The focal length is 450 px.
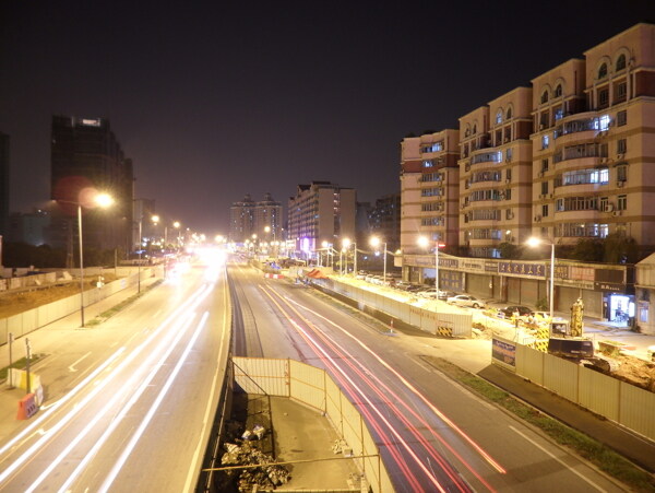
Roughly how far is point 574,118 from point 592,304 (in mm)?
17234

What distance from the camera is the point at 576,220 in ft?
138

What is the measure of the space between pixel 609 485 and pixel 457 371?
1040cm

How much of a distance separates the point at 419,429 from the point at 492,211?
150 feet

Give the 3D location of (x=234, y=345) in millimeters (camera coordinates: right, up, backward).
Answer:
(-5675, -6040, -27328)

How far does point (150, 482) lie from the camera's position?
11.7m

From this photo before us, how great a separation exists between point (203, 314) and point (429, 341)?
19.4 metres

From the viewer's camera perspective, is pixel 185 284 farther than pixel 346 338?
Yes

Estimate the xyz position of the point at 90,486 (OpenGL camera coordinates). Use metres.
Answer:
(-6.05, -6.12, -11.45)

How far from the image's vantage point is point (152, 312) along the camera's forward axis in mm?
39500

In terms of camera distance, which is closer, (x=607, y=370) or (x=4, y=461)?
(x=4, y=461)

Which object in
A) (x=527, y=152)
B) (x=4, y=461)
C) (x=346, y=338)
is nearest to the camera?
(x=4, y=461)

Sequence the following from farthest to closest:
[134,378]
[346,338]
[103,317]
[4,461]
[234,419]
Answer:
[103,317] > [346,338] > [134,378] > [234,419] > [4,461]

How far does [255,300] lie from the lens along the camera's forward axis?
160ft

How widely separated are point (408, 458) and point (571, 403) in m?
8.30

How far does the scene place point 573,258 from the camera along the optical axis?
128ft

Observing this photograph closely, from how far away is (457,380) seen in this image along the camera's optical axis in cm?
2077

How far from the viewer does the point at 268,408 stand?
18.4m

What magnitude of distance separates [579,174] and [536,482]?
121 feet

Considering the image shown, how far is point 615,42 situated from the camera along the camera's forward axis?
38875mm

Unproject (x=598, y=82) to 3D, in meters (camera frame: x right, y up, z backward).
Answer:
(24.52, 14.80, -40.62)

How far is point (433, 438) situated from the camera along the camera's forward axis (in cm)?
1471

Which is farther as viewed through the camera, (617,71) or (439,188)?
(439,188)
